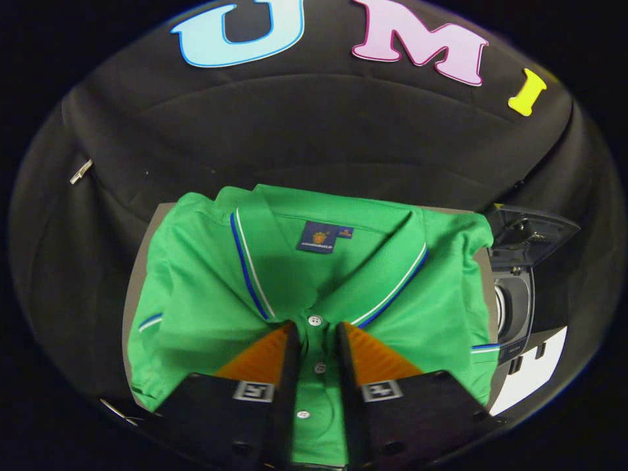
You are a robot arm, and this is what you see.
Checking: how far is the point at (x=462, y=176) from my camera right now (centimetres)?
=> About 69.0 cm from the camera.
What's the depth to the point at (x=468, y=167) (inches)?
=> 24.9 in or so.
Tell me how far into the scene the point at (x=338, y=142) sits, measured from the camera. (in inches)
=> Looks like 23.6 in.
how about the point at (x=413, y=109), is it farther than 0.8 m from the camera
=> no
